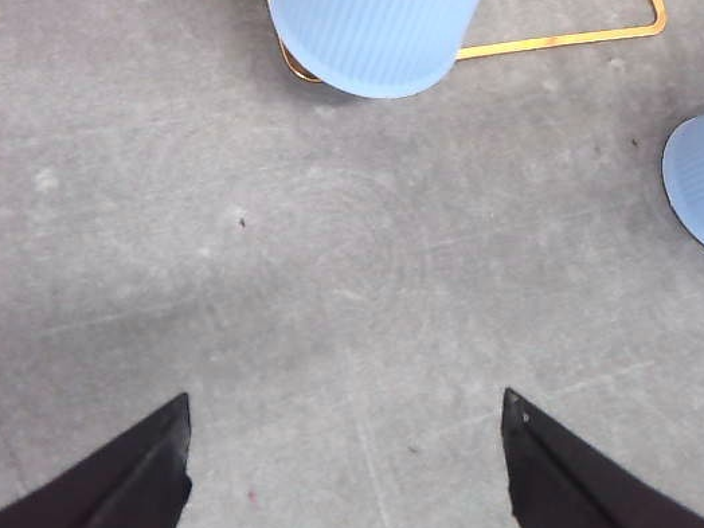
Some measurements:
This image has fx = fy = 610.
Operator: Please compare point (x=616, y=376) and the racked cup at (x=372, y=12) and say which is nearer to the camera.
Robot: The racked cup at (x=372, y=12).
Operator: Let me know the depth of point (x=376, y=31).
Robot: Roughly 22.3 cm.
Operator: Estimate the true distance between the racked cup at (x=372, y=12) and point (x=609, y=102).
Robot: Roughly 18.2 cm.
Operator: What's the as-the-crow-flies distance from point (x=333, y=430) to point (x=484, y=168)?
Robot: Roughly 14.9 cm.
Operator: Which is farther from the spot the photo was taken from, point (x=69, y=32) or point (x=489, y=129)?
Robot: Point (x=489, y=129).
